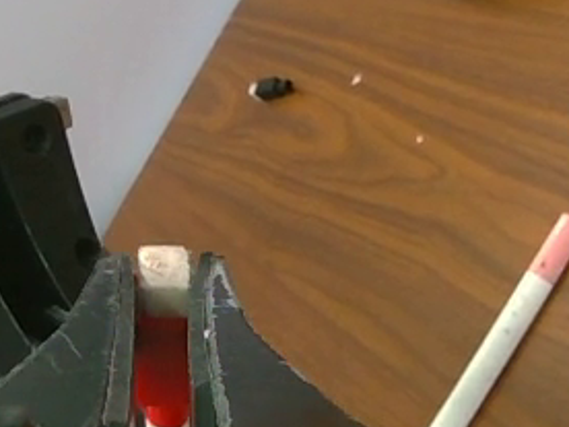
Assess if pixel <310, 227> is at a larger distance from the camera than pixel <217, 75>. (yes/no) No.
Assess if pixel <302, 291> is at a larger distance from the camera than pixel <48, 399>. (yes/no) Yes.
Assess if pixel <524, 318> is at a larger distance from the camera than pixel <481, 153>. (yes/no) No.
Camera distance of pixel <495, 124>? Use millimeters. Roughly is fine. 442
